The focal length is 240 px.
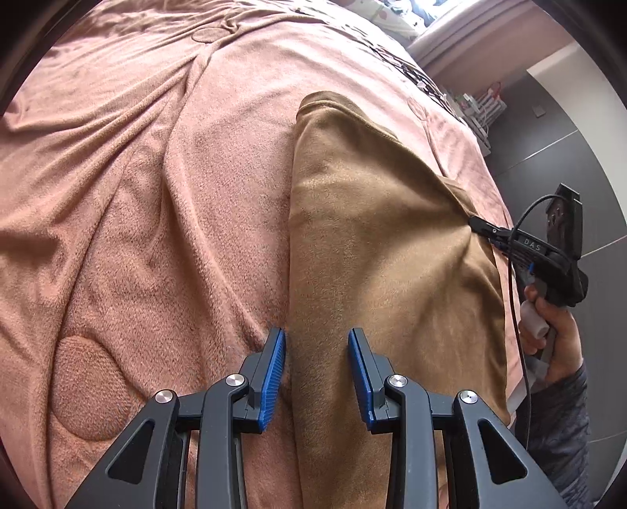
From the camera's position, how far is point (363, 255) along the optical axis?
0.14 meters

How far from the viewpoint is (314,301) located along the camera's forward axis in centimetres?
11.6

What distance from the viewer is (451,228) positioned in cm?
21.5

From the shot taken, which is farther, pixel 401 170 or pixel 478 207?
pixel 478 207

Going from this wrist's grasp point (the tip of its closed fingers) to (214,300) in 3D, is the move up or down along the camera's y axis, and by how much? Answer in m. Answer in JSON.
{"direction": "up", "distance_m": 0.022}

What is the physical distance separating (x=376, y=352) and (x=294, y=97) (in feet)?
0.77

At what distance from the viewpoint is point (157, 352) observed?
87mm

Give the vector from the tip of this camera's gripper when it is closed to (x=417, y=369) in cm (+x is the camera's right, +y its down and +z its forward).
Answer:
(6.9, 3.1, 1.2)

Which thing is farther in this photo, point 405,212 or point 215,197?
point 405,212

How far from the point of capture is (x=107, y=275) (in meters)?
0.08

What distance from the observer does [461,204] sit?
226 millimetres

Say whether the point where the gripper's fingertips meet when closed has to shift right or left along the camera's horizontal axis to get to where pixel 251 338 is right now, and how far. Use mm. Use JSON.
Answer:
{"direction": "left", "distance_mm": 30}

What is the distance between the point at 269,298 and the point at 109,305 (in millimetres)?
83

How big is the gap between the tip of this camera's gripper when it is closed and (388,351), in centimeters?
4.5

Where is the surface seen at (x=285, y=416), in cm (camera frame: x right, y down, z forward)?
(-1.5, 7.3, 10.7)

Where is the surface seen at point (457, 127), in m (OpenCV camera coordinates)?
(0.345, -0.348, 0.430)

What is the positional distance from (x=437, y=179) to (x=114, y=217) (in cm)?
26.7

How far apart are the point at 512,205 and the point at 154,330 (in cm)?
171.0

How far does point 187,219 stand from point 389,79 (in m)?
0.48

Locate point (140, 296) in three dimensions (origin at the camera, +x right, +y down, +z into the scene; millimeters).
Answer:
(-80, 11, 90)

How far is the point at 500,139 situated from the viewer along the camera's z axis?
1.09 metres

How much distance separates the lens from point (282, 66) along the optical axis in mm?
208

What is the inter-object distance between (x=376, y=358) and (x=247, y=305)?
6.6 cm

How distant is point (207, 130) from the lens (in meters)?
0.13

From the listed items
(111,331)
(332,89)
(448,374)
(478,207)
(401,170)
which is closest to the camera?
(111,331)

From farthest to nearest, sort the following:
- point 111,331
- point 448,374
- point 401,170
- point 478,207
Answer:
point 478,207, point 401,170, point 448,374, point 111,331
